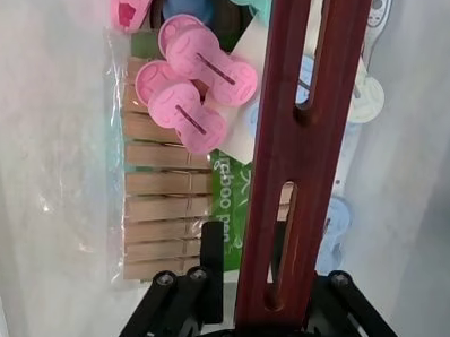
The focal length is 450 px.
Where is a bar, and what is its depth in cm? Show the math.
Position in the image: (293, 144)
Endpoints: (260, 116), (344, 127)
Size in pixels = sqrt((344 - 260)^2 + (127 - 116)^2) = 85 px
Real size ≈ 2.0 cm
Depth = focal length * real size / size in pixels = 450 * 2.0 / 85 = 10.6 cm
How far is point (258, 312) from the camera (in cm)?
13.2
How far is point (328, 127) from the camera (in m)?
0.107
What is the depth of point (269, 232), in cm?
12.1
